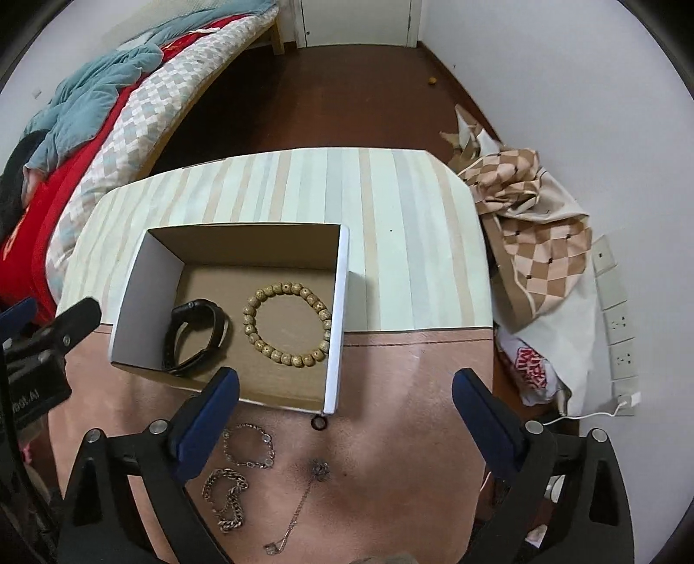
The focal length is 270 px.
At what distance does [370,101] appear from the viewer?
3.413 ft

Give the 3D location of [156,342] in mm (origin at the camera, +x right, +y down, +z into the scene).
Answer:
(-176, 44, 202)

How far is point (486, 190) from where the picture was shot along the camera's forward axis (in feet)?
1.629

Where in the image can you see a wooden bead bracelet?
(286, 358)

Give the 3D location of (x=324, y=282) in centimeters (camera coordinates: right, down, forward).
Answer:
(-1.8, -1.1, 23.3)

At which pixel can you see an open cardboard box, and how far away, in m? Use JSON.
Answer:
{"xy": [338, 320], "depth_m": 0.152}

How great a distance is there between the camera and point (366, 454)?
0.614 ft

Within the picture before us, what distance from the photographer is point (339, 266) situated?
0.535 feet

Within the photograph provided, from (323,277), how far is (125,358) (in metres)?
0.190

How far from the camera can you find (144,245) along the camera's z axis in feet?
0.592

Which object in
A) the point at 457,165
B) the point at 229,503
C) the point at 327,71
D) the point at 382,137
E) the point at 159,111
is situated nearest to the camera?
the point at 229,503

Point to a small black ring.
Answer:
(317, 421)

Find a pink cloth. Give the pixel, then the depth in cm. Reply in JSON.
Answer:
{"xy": [411, 434], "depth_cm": 19.1}

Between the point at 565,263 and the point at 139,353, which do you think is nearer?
the point at 139,353

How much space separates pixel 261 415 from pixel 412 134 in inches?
44.51

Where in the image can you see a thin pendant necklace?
(321,470)

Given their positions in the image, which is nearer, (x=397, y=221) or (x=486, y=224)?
(x=397, y=221)

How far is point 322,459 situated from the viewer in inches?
7.34

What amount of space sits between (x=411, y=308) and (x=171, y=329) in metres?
0.218

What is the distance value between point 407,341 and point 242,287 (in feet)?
0.508

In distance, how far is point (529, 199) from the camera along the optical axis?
477mm

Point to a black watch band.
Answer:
(195,333)

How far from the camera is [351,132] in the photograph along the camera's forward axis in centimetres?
95.1
